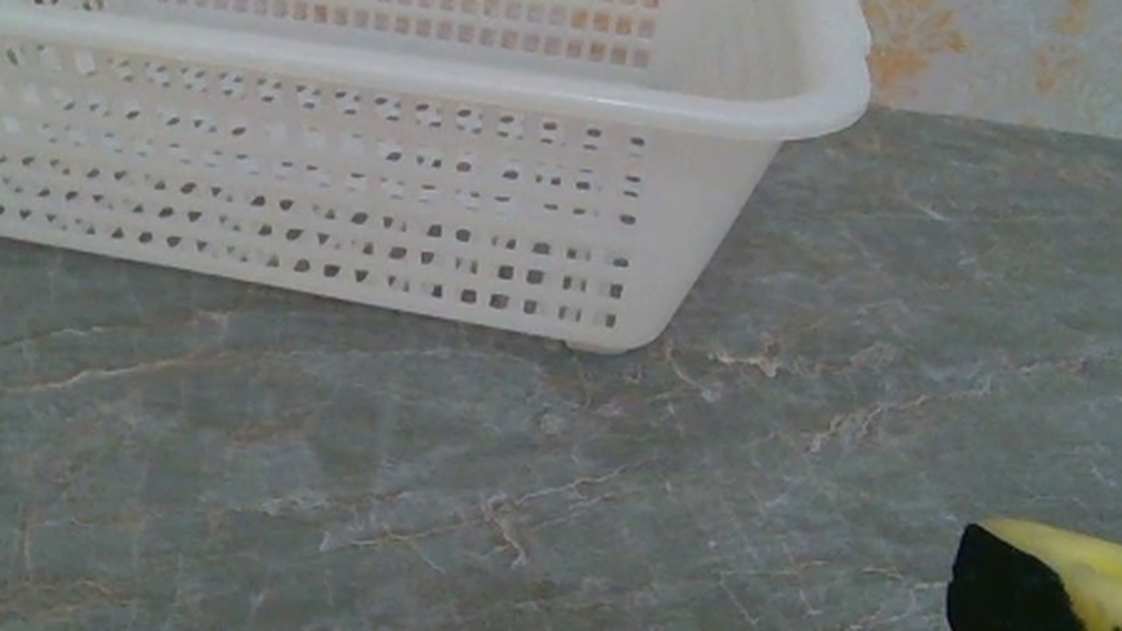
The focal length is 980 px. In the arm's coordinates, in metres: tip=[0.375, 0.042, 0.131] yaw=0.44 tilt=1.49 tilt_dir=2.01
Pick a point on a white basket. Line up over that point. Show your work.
White basket: at (287, 63)
Spot straight below the gripper: below the picture
Gap right in the picture ≈ -0.041 m
Gap up in the picture ≈ 0.154 m
Picture right, in the arm's axes = (cos(yaw), sin(yaw)) = (cos(0.44), sin(0.44)) = (0.905, 0.426)
Picture up, in the arm's axes = (-sin(yaw), cos(yaw)) = (-0.426, 0.905)
Move = gap right · picture right + gap up · picture up = -0.041 · (0.905, 0.426) + 0.154 · (-0.426, 0.905) = (-0.103, 0.122) m
New position = tip + move = (0.375, 0.042) + (-0.103, 0.122) = (0.272, 0.164) m
Length of the move = √((-0.103)² + 0.122²) = 0.160 m
Lined up before moving (within 0.02 m)? 0.160 ≥ 0.02, so no
